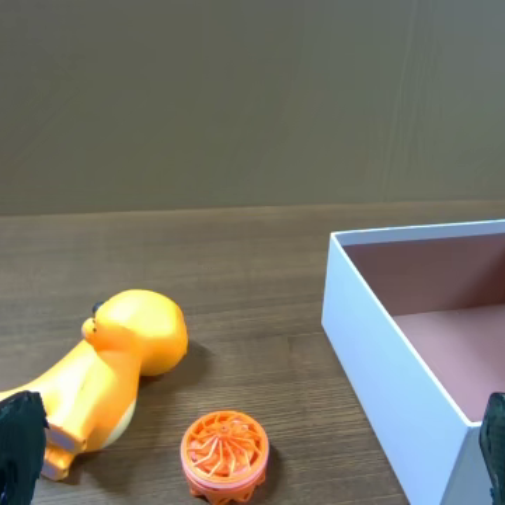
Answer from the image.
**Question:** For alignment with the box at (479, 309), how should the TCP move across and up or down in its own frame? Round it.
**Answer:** Move the gripper 20 cm right and 16 cm down.

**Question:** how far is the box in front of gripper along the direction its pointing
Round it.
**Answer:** The box is 29 cm ahead.

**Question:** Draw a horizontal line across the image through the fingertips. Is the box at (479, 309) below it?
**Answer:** No.

